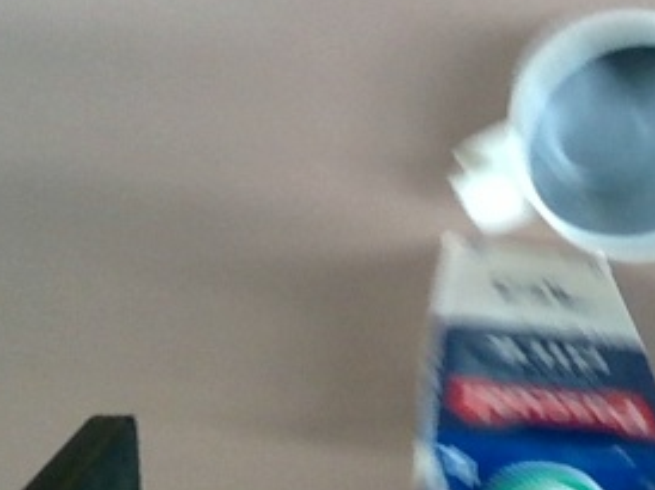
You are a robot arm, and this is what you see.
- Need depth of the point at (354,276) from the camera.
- 44.1 cm
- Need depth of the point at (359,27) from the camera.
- 40.7 cm
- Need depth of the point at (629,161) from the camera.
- 39.9 cm
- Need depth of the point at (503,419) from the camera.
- 25.0 cm
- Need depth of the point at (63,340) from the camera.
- 47.4 cm
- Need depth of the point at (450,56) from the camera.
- 40.4 cm
